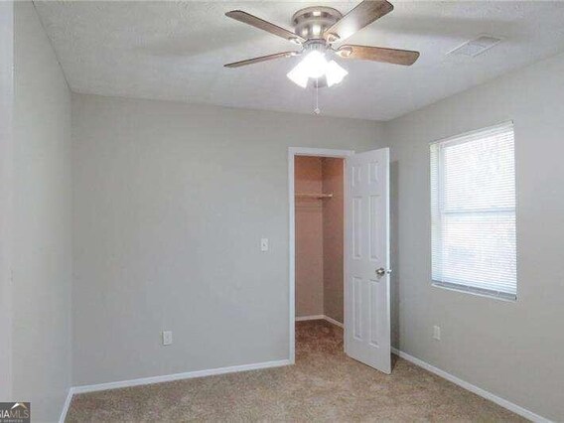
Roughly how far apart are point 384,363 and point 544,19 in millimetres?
2854

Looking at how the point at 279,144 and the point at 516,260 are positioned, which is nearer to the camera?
the point at 516,260

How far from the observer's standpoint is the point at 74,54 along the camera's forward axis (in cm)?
253

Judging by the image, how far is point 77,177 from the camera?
129 inches

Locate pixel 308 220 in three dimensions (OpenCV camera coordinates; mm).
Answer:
(369, 132, 5567)

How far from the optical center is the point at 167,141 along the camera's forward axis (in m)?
3.53

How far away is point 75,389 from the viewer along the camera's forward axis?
3.22 metres

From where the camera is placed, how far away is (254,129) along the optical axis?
12.5 feet

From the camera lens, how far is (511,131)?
9.52ft

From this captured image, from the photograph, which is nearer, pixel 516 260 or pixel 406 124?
pixel 516 260

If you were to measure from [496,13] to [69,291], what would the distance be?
3.43 m

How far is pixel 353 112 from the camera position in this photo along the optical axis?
155 inches

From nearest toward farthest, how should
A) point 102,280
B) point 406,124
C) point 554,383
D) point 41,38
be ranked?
point 41,38, point 554,383, point 102,280, point 406,124

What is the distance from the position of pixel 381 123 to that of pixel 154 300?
2.92 meters

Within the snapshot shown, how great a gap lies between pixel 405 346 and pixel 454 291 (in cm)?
93

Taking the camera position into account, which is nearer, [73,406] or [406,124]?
[73,406]

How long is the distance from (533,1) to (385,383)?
2.88m

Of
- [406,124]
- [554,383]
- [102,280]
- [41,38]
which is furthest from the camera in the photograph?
[406,124]

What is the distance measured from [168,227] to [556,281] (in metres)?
2.95

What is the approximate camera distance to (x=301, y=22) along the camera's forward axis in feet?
6.64

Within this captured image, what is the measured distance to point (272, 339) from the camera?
12.5ft

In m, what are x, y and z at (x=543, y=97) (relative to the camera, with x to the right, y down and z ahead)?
(1.75, -0.76, 2.65)

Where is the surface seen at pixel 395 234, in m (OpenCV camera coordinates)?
(1.19, 0.24, 4.14)
